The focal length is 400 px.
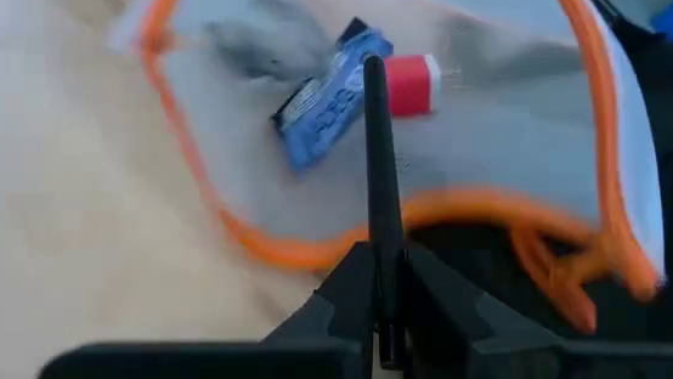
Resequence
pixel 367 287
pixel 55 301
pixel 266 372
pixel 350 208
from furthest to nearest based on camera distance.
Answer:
pixel 350 208, pixel 55 301, pixel 367 287, pixel 266 372

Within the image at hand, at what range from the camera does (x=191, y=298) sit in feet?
0.703

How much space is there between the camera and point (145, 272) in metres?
0.212

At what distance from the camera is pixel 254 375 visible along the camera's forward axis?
0.110 feet

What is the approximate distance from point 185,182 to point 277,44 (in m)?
0.109

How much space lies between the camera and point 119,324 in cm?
20.0

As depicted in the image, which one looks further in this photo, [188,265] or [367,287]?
[188,265]

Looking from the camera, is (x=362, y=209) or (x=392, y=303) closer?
(x=392, y=303)

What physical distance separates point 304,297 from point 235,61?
162mm

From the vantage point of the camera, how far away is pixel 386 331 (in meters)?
0.088

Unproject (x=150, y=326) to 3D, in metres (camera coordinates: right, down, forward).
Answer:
(-0.096, 0.070, 0.204)

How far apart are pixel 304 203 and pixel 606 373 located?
222mm

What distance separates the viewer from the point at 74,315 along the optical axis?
196 mm

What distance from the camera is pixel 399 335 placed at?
88 millimetres

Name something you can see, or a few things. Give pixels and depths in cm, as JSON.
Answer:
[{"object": "blue packet", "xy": [324, 99], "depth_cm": 23.1}, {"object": "thin black strap", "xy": [378, 159], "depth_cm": 11.7}]

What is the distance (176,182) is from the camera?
0.770 feet

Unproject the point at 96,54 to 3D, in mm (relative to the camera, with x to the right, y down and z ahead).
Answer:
(-148, -84, 247)

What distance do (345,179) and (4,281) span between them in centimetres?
18.6
